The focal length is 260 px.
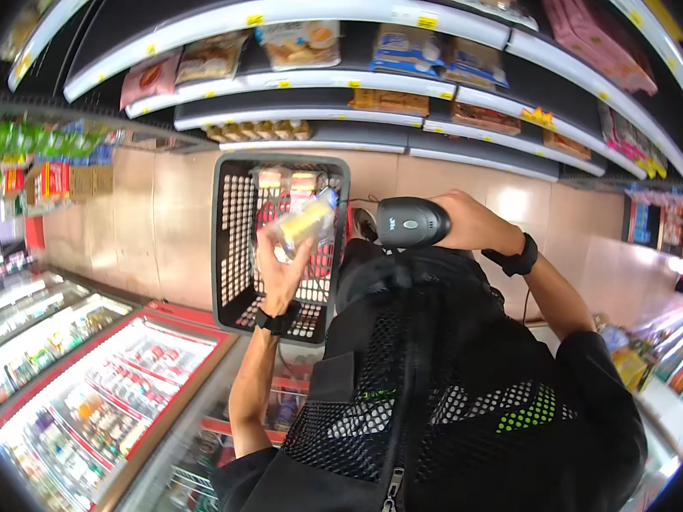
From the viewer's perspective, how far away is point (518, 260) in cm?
28.1

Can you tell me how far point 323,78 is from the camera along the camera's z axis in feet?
1.506

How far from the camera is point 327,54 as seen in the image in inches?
15.80

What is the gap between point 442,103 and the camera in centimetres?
67.2

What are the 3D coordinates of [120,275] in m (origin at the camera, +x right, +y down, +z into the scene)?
(-1.758, 0.179, 1.538)

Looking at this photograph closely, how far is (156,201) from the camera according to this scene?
1.391m

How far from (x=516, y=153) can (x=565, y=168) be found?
0.404 metres

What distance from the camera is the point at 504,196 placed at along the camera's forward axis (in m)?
1.323

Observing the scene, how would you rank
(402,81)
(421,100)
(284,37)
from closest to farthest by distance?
(284,37), (402,81), (421,100)

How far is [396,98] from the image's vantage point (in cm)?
63.5

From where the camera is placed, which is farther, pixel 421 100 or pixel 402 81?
pixel 421 100

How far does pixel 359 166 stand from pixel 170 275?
137.8 centimetres

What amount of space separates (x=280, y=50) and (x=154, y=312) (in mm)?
1626

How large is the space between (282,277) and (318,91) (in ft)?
1.847

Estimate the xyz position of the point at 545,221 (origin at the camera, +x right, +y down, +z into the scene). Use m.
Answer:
(1.325, -0.212, 1.315)

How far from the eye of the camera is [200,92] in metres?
0.483

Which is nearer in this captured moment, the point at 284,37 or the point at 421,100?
the point at 284,37

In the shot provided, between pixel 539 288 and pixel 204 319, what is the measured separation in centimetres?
158.4

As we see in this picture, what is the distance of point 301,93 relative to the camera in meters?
0.660

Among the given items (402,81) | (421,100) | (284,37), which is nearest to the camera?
(284,37)

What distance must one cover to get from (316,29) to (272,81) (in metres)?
0.185

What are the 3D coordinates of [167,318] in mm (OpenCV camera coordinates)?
(-1063, 388, 1316)

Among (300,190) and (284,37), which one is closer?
(284,37)
